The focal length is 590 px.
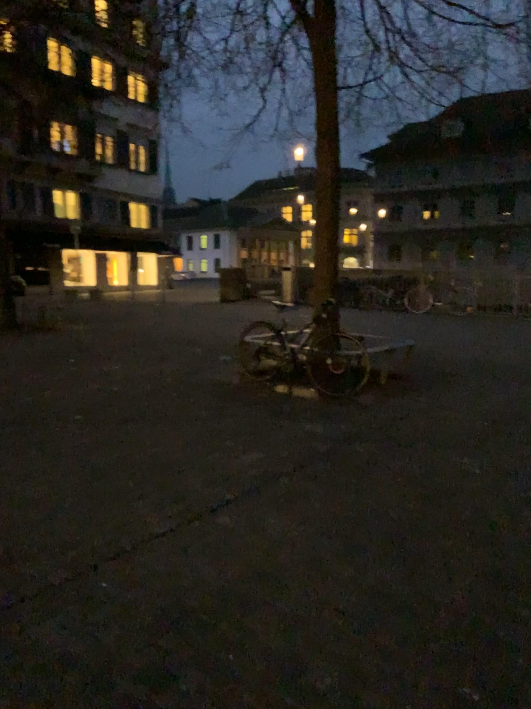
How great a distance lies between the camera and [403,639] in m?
2.13

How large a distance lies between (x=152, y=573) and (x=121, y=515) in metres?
0.63

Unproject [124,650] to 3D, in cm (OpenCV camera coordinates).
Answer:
(-48, 104, 202)

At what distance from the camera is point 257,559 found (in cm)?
268

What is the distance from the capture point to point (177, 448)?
4.25 m

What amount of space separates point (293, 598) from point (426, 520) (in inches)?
42.2

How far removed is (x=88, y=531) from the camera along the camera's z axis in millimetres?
2914

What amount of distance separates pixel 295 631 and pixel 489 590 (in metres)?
0.90

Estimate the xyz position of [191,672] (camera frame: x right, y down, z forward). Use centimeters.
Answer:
(-24, 105, 191)

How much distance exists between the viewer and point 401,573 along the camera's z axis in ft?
8.50

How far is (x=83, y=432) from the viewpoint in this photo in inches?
181

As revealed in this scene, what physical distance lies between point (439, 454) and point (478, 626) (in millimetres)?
2051

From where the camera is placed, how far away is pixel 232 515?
3162mm

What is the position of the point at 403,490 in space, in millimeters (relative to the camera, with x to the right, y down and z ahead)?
(840, 864, 3557)

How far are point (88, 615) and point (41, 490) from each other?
1.36 m

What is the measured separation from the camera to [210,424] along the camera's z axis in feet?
16.0

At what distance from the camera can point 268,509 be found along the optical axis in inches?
128
